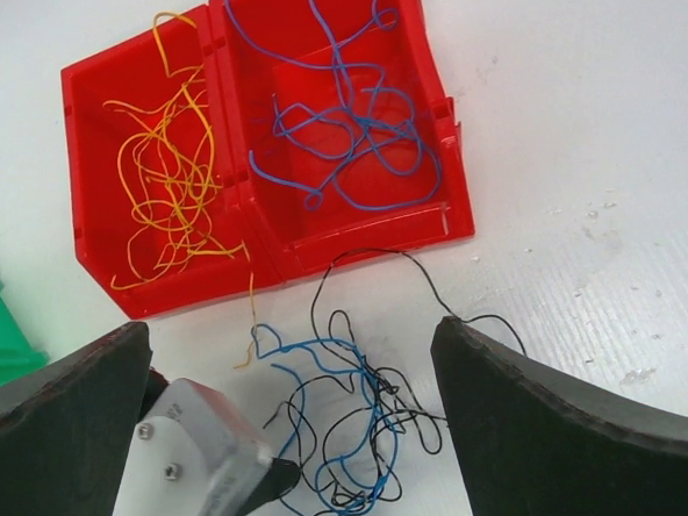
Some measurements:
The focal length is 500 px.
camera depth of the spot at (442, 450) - 30.7 cm
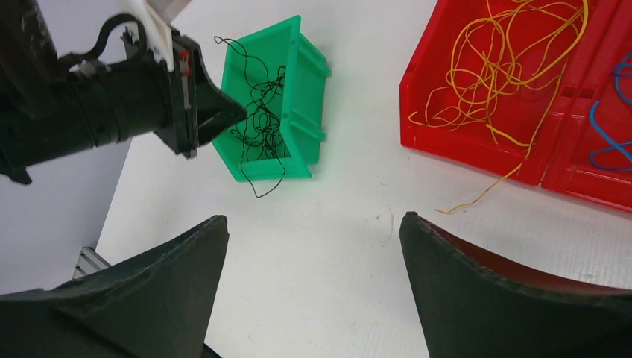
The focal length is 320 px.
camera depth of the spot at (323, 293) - 36.0 cm
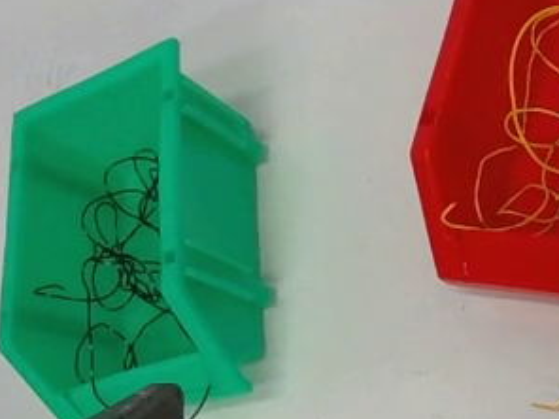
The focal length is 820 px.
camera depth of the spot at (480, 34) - 35.1 cm
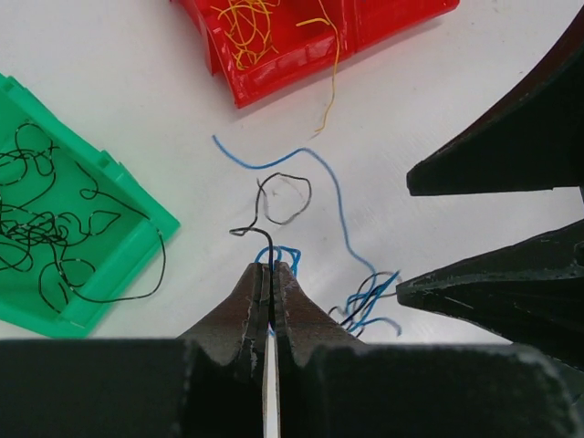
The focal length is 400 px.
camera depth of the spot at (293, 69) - 34.6 cm
